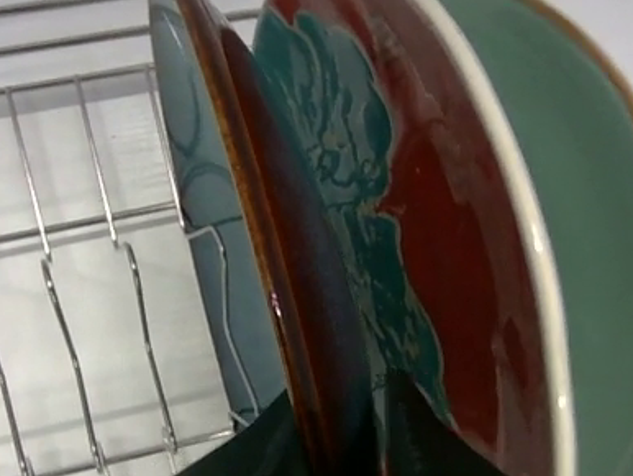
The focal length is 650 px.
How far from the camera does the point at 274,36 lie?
0.229 m

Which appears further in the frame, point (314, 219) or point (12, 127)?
point (12, 127)

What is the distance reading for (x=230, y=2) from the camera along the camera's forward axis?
1.092 feet

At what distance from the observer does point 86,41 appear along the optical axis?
12.88 inches

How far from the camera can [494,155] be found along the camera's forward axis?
0.408ft

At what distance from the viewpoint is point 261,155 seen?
0.122 metres

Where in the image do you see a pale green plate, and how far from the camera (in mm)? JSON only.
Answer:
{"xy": [594, 228], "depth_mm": 154}

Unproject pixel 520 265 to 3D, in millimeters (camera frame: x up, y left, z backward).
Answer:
(-5, -40, -123)

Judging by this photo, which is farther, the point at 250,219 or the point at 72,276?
the point at 72,276

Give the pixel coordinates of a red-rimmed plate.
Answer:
[446, 263]

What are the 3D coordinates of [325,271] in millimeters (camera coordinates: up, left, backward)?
(-7, -2, -131)

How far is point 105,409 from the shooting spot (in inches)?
12.73

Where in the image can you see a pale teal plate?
(194, 214)

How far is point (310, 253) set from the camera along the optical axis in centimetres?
12.7

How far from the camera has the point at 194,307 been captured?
0.329 meters

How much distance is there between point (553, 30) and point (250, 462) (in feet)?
0.446

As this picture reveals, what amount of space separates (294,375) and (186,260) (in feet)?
0.736

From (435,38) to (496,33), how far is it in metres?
0.049

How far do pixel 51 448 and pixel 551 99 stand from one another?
0.282m
